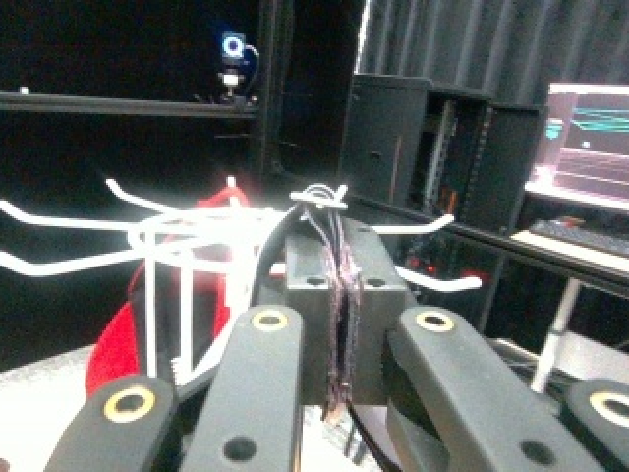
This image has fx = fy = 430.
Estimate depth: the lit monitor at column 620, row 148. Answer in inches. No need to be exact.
51
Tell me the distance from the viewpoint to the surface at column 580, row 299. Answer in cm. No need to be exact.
171
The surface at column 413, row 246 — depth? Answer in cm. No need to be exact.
196
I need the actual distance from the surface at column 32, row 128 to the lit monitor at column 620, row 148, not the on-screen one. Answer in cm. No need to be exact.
168
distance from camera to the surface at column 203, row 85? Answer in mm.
1428
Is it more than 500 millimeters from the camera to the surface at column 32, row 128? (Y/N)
Y
